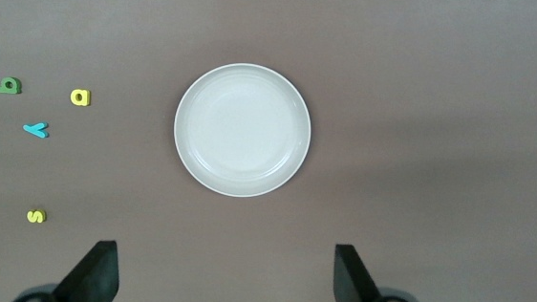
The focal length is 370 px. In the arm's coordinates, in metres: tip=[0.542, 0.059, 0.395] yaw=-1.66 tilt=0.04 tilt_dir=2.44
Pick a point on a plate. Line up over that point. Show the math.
Plate: at (242, 119)
Going straight down, the gripper lands at: (250, 117)
Offset right in the picture ≈ -0.013 m
Offset up in the picture ≈ -0.004 m
Picture right, in the arm's axes = (cos(yaw), sin(yaw)) = (cos(-1.66), sin(-1.66)) = (-0.089, -0.996)
Picture up, in the arm's axes = (-sin(yaw), cos(yaw)) = (0.996, -0.089)
Move = offset right * picture right + offset up * picture up = -0.013 * (-0.089, -0.996) + (-0.004) * (0.996, -0.089) = (-0.003, 0.013) m
New position = tip + move = (0.542, 0.059) + (-0.003, 0.013) = (0.539, 0.072) m
Distance to move = sqrt((-0.003)^2 + 0.013^2) = 0.013 m
Already lined up (within 0.02 m)? 0.013 < 0.02, so yes
